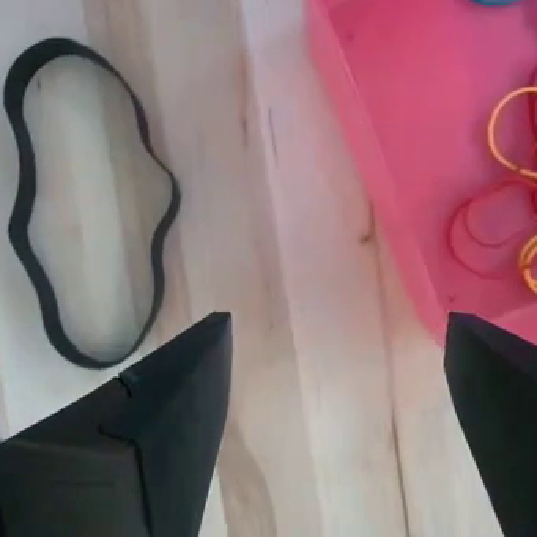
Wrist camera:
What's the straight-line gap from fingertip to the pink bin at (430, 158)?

15.3 cm

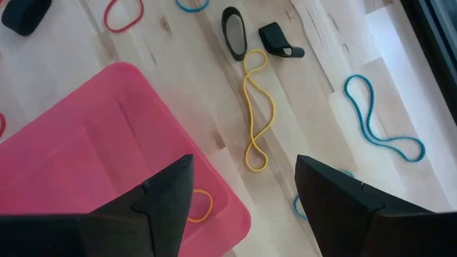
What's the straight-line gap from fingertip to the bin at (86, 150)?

21.9 cm

